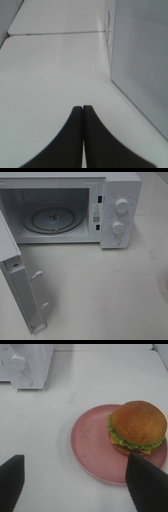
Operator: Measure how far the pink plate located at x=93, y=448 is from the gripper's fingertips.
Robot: ~28 cm.
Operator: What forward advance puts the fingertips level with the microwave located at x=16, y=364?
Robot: ~37 cm.
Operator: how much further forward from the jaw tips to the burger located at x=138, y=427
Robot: ~19 cm.
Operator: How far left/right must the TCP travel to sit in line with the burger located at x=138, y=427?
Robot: 12 cm right.
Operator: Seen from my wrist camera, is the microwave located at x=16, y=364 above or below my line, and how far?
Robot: 5 cm up.
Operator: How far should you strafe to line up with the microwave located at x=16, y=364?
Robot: 14 cm left.
